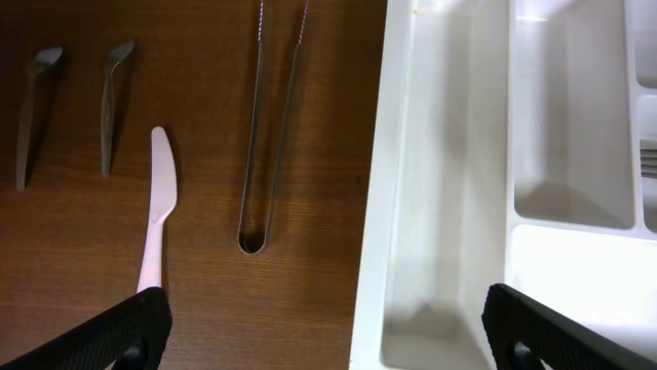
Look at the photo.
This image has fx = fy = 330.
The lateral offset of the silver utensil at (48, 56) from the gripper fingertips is 257 millimeters to the left.
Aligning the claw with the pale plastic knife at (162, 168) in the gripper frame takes 139 millimeters to the left and 37 millimeters down.
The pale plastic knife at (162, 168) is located 235 millimeters from the end effector's fingertips.
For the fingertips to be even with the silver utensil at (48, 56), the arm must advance 253 millimeters.
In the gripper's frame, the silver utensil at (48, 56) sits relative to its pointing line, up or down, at 46 millimeters up.
